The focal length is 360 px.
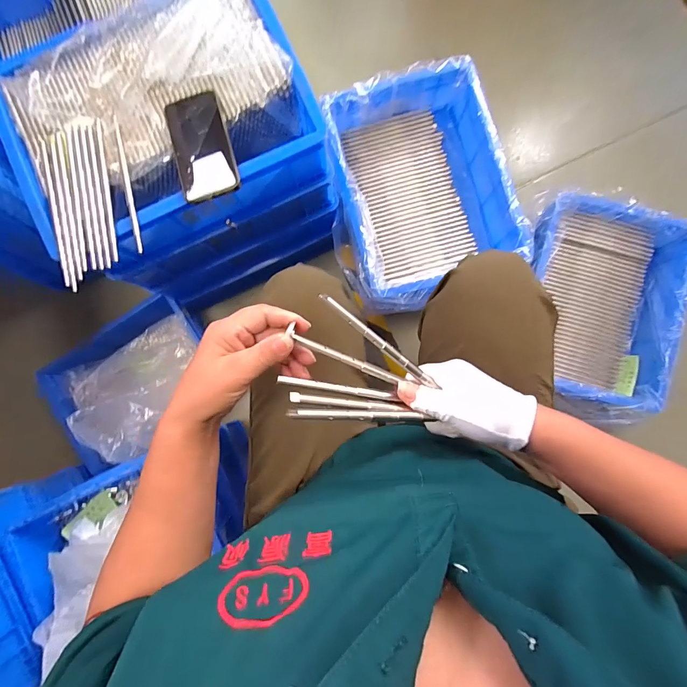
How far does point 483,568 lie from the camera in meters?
0.192

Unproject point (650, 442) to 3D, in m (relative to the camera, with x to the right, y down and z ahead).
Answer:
(0.828, 0.268, 0.972)

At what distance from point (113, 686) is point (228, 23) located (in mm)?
674

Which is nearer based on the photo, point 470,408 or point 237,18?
point 470,408

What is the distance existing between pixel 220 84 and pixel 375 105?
329mm

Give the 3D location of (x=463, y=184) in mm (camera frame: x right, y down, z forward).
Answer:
(265, -352, 797)

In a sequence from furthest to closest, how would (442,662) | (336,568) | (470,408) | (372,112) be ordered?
(372,112) → (470,408) → (336,568) → (442,662)

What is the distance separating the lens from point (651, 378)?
2.437 feet

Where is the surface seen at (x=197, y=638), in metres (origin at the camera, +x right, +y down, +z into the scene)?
(-0.074, 0.149, 0.182)

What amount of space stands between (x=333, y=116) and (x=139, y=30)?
0.339 metres

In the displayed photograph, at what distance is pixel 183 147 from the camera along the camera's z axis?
53.1 cm

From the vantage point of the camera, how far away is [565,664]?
5.19 inches

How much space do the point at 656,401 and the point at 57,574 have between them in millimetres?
1073

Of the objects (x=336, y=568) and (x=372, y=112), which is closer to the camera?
(x=336, y=568)

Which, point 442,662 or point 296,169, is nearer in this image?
point 442,662

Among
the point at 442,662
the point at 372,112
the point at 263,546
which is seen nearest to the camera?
the point at 442,662

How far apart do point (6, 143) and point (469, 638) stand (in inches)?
29.01

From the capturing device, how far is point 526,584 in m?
0.179

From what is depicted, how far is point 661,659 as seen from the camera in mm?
146

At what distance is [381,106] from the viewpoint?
2.338ft

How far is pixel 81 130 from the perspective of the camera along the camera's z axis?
0.505 meters

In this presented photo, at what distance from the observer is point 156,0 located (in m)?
0.477

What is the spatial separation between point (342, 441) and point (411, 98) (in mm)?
682
